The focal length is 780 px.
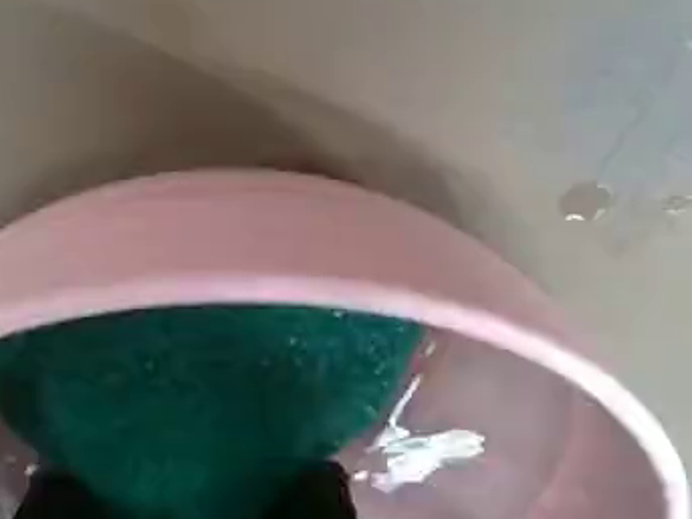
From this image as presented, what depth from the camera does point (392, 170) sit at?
0.140 m

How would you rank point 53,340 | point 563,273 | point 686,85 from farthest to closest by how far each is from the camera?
point 563,273
point 686,85
point 53,340

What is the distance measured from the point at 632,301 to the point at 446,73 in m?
0.069

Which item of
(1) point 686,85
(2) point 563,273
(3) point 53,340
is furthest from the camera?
(2) point 563,273

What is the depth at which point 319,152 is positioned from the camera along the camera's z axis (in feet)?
0.446

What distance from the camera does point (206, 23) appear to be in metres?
0.118

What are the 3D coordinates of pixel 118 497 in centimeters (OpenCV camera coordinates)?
(-3.6, 3.7, 12.0)

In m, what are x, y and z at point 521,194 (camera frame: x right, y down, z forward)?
(0.032, -0.012, 0.147)

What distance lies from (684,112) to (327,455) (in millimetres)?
84

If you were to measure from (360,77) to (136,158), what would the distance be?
0.133 ft

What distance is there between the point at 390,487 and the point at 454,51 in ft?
0.321

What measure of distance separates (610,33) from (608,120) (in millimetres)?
16

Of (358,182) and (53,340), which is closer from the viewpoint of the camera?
(53,340)

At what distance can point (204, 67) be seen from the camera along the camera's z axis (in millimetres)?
122

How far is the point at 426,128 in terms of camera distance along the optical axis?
0.135 m

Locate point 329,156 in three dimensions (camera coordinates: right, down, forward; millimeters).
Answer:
(-3, -18, 137)

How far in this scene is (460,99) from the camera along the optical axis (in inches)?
5.22

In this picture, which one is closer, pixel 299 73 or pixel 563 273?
pixel 299 73

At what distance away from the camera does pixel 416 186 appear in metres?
0.143

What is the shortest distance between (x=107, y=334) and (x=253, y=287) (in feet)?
0.139

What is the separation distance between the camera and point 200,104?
12.7 cm

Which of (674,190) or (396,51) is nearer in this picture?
(396,51)

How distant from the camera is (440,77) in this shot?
0.129 meters
